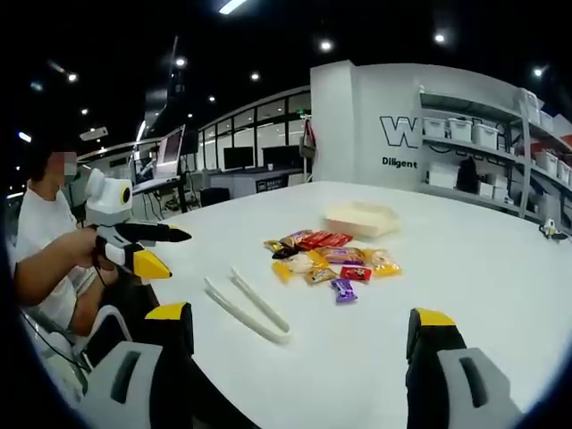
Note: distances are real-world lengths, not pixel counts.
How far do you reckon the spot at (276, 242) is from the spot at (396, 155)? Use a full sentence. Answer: The vector from the spot at (276, 242) to the spot at (396, 155) has a length of 2662 mm.
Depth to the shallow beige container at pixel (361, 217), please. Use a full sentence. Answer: The scene depth at the shallow beige container at pixel (361, 217) is 492 mm.
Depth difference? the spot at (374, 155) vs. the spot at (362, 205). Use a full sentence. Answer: The depth gap between the spot at (362, 205) and the farther spot at (374, 155) is 1964 mm.
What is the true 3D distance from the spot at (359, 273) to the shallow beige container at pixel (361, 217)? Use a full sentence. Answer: As the crow flies, the spot at (359, 273) to the shallow beige container at pixel (361, 217) is 266 mm.
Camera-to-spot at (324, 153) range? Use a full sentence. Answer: The camera's distance to the spot at (324, 153) comes out to 2665 mm.
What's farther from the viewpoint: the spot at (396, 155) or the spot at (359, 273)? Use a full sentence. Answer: Between the spot at (359, 273) and the spot at (396, 155), the one that lies farther from the camera is the spot at (396, 155).
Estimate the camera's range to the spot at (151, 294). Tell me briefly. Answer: The spot at (151, 294) sits 205 mm from the camera.
